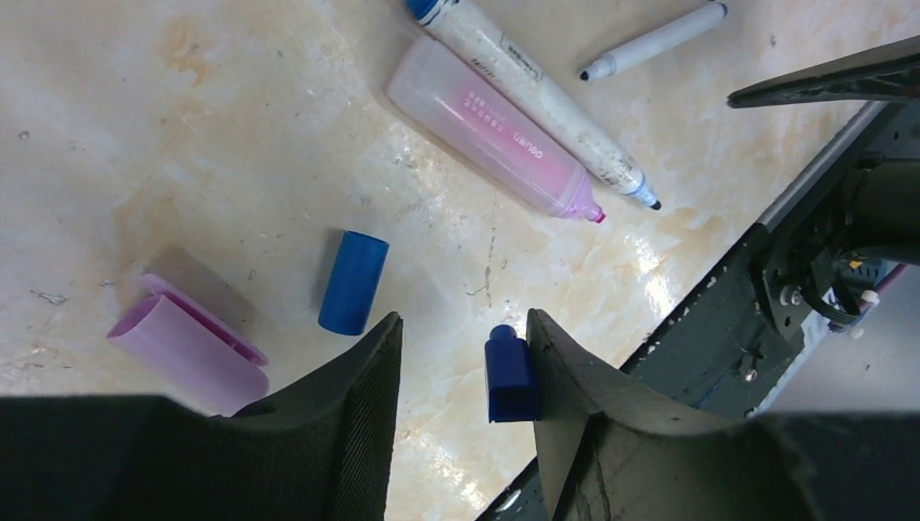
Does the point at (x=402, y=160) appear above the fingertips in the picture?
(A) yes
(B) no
A
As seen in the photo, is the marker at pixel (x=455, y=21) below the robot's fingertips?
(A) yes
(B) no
B
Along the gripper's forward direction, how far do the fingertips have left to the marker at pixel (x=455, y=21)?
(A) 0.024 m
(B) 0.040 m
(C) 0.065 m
C
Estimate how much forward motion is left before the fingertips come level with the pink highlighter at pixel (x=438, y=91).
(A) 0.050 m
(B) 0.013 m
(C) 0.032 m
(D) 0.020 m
A
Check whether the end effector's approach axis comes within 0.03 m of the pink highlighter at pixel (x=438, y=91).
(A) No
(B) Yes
A
